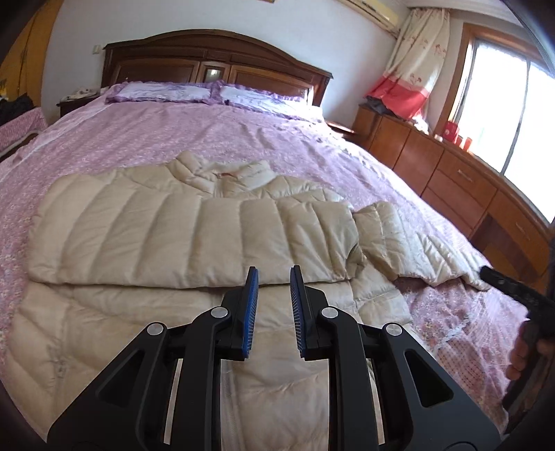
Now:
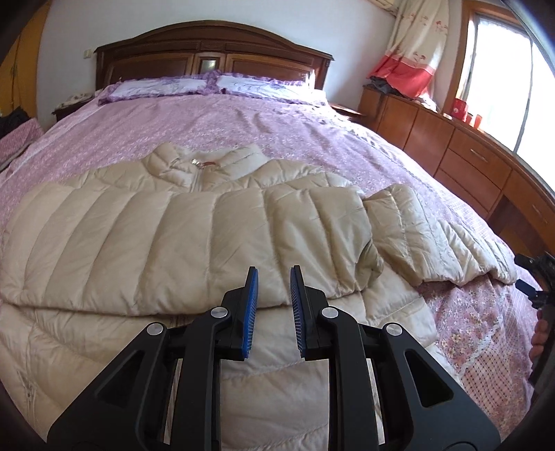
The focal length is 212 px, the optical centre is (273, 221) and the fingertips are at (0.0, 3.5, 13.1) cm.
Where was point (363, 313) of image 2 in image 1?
[351, 296]
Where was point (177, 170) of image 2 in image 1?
[200, 178]
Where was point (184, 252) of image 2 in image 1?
[224, 242]
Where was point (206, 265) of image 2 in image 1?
[240, 252]
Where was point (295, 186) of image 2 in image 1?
[299, 199]
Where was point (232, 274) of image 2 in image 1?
[260, 259]
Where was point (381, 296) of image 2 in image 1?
[365, 284]
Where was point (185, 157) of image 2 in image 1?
[204, 166]
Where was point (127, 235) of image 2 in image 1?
[171, 228]
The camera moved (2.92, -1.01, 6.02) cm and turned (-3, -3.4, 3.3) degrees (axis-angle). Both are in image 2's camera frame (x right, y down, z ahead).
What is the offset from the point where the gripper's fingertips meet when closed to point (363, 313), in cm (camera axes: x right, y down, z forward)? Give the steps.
Match in image 1: (351, 296)
Lens distortion: too large to triangulate
Estimated depth ≈ 14.4 cm
Right of the camera ≈ 7.0 cm
Down from the camera ≈ 7.3 cm
Offset = (right, down, depth) - fingertips = (7.0, 7.3, 14.4) - (0.0, 3.5, 13.1) = (7.0, 3.8, 1.3) cm
Between the fingers? no
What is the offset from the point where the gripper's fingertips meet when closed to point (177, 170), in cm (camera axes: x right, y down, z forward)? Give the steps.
Match in image 1: (200, 178)
Lens distortion: too large to triangulate
Estimated depth ≈ 25.4 cm
Right of the camera ≈ -12.8 cm
Down from the camera ≈ -6.6 cm
Offset = (right, down, depth) - fingertips = (-12.8, -6.6, 25.4) - (0.0, 3.5, 13.1) = (-12.8, -10.1, 12.3) cm
Between the fingers? no
